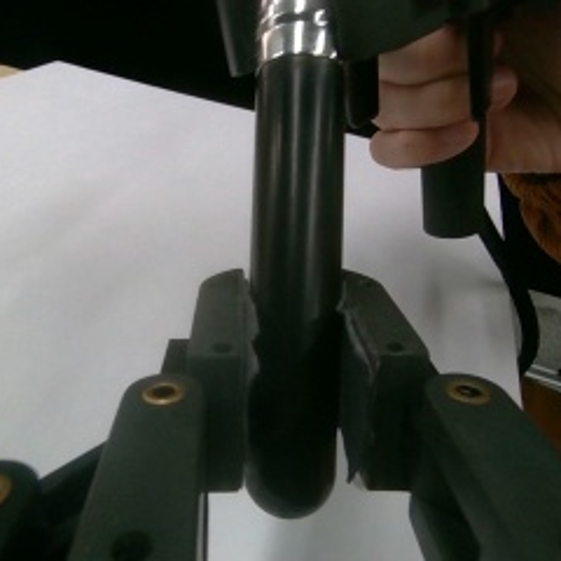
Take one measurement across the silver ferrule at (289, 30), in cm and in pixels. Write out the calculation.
Physical size ≈ 1.2 cm
Edges: (259, 34), (328, 25)
Size in the image = √((328 − 259)² + (34 − 25)²) = 70 px
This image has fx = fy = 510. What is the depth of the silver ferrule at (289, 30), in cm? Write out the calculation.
Depth = focal length × physical size ÷ size in the image = 510 × 1.2 ÷ 70 = 8.7 cm
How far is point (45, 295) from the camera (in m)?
0.26
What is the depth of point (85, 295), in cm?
26.6
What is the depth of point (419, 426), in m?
0.07
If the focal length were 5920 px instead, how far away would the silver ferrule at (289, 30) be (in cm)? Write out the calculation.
Depth = focal length × physical size ÷ size in the image = 5920 × 1.2 ÷ 70 = 101.5 cm
